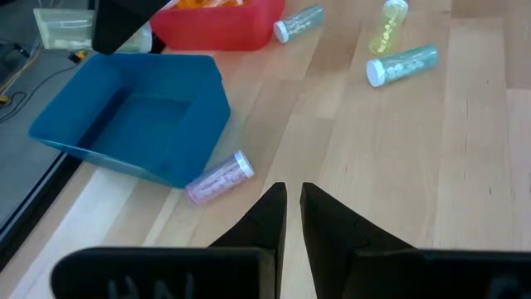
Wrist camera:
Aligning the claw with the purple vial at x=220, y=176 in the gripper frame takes 0.054 m to the left and 0.048 m down.
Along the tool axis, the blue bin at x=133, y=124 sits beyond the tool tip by 0.232 m.
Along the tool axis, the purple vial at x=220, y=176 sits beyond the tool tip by 0.125 m.
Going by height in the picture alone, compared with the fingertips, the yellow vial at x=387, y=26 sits higher.
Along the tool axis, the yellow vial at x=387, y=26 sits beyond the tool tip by 0.257 m.
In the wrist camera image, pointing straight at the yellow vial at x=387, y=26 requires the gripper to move up.
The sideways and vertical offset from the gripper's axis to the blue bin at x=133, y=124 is 0.180 m to the left and 0.027 m down.
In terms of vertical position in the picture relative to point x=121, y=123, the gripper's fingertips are further down.
